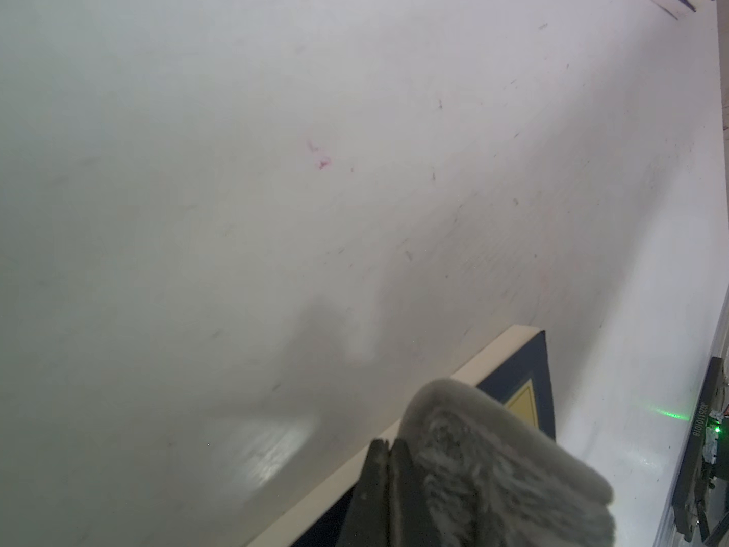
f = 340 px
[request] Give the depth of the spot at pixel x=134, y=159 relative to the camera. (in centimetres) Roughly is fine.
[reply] About 7 centimetres
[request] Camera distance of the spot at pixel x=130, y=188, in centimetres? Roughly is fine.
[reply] About 7 centimetres
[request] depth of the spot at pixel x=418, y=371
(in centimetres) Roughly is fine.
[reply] About 11 centimetres
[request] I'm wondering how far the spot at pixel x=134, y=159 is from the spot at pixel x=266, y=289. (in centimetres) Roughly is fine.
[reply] About 3 centimetres
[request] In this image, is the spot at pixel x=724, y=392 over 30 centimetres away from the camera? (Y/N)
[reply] Y
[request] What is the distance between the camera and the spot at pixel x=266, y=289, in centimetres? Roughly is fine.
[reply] About 8 centimetres
